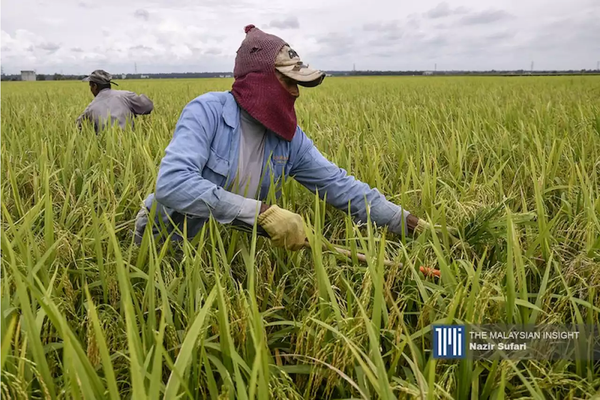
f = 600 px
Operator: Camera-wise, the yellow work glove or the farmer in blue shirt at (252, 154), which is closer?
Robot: The yellow work glove
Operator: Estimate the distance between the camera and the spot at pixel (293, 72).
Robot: 1.88 metres
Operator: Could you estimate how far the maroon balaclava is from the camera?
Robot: 1.88 metres
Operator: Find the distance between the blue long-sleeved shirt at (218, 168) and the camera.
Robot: 1.93 metres
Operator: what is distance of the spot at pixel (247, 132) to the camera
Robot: 2.00 metres
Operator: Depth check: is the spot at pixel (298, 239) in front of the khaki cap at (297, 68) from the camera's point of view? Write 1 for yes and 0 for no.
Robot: 1
